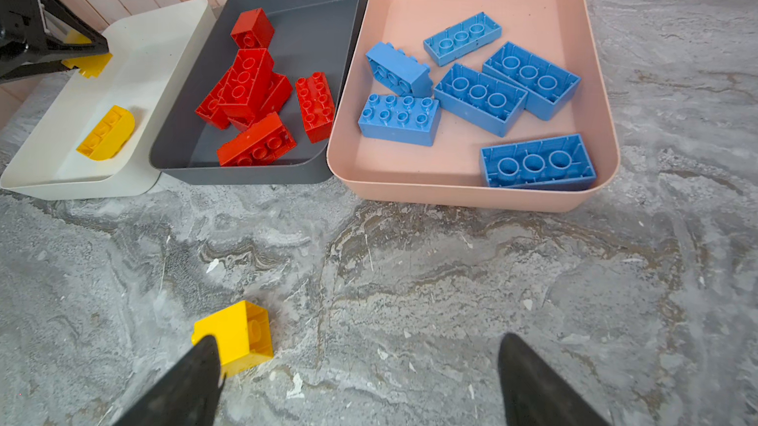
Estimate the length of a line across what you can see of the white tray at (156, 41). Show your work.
Real size ≈ 28.5 cm
Edges: (63, 199), (205, 0)
Size in the image = √((205 − 63)² + (199 − 0)²) = 244 px
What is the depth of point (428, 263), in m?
0.229
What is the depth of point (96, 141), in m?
0.379
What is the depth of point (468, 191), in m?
0.211
